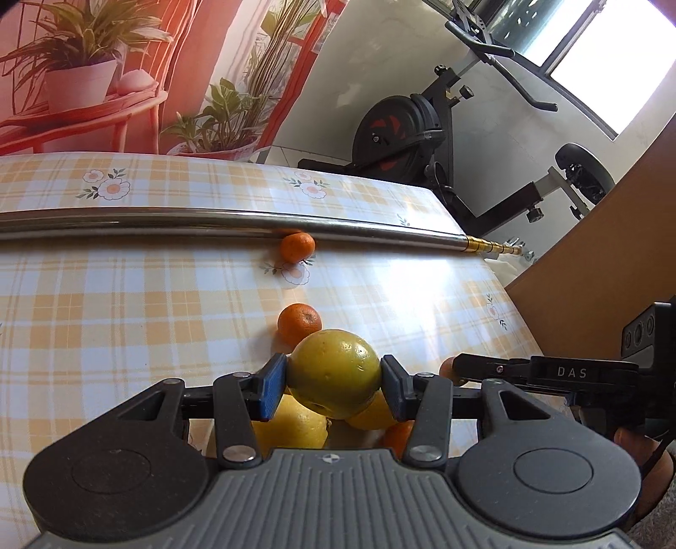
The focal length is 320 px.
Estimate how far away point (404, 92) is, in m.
1.323
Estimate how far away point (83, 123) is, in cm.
37.3
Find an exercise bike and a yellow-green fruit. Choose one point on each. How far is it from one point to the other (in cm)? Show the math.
Exercise bike: at (406, 127), depth ≈ 112.3 cm
Yellow-green fruit: at (334, 370), depth ≈ 12.8 cm
Offset across the image ≈ 73.2 cm
Depth offset = 112.3 - 12.8 = 99.5 cm
Distance = √(offset across the image² + depth offset²) = √(73.2² + 99.5²) = 123.5 cm
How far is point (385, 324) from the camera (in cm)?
33.7
